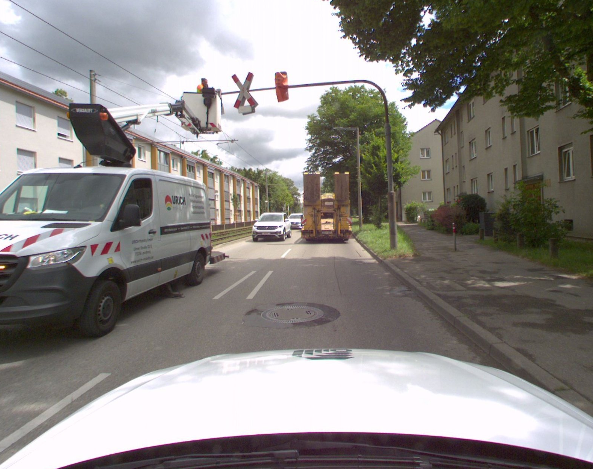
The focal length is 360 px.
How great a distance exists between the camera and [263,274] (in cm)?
914

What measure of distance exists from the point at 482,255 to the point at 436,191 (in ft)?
114

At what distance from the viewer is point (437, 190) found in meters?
42.5

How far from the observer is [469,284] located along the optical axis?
6.79 metres

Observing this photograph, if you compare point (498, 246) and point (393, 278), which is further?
point (498, 246)

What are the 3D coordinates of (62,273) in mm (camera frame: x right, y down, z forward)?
(-2610, 423, 4270)

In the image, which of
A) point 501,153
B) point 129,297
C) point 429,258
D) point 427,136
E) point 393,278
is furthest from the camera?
point 427,136

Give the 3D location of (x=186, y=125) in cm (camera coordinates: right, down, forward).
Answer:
(-358, -350, 1185)

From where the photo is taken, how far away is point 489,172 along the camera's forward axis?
20675mm

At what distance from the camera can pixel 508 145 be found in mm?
17365

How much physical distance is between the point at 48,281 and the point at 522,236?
1215 cm

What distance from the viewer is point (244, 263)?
1105cm

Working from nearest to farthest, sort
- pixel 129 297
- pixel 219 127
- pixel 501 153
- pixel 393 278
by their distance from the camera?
pixel 129 297 < pixel 393 278 < pixel 219 127 < pixel 501 153

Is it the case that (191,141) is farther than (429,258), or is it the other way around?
(191,141)

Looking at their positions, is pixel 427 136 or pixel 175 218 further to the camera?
pixel 427 136

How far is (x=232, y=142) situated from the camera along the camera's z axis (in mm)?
20912

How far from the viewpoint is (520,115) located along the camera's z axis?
9.86m

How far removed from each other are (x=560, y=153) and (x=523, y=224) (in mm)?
4256

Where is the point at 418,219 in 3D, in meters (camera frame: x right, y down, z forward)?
(12.64, -1.55, 37.24)

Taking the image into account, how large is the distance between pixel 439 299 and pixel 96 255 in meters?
4.95

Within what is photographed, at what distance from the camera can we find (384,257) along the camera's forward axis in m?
11.0

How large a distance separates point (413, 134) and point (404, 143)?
2.90m

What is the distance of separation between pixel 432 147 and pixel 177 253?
4146 centimetres
